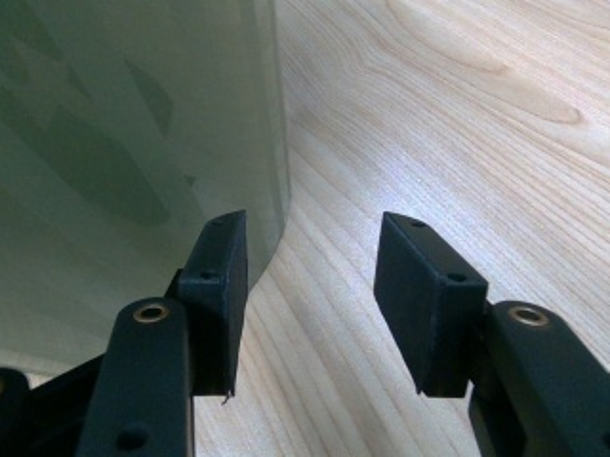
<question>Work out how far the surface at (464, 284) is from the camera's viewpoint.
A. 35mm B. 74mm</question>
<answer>B</answer>
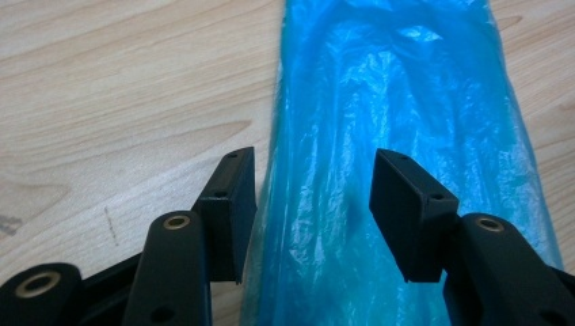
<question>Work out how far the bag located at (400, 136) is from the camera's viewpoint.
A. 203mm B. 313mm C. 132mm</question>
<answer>C</answer>
